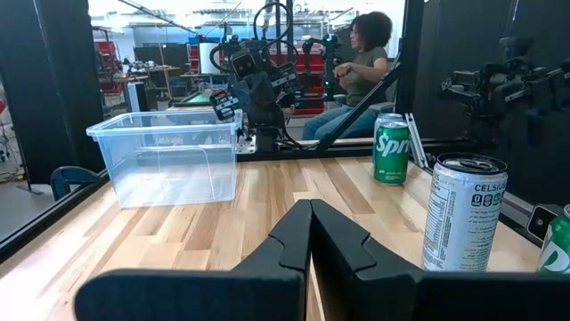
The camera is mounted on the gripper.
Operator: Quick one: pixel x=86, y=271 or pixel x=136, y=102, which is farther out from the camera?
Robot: pixel x=136, y=102
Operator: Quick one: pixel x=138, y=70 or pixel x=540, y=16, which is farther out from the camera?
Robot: pixel x=138, y=70
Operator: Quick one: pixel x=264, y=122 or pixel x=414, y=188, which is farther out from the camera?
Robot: pixel x=264, y=122
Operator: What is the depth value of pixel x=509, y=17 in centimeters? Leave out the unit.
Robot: 87.5
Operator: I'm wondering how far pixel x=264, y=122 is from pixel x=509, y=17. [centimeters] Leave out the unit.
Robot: 82.8
